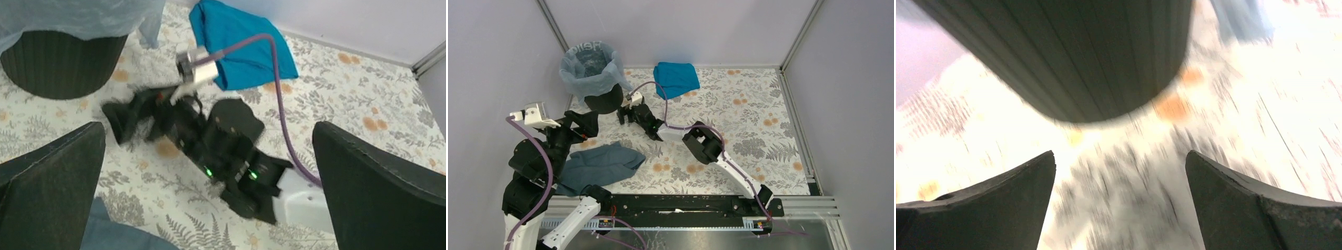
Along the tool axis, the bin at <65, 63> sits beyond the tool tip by 25 centimeters.
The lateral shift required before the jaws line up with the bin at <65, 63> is 21 centimeters to the left.
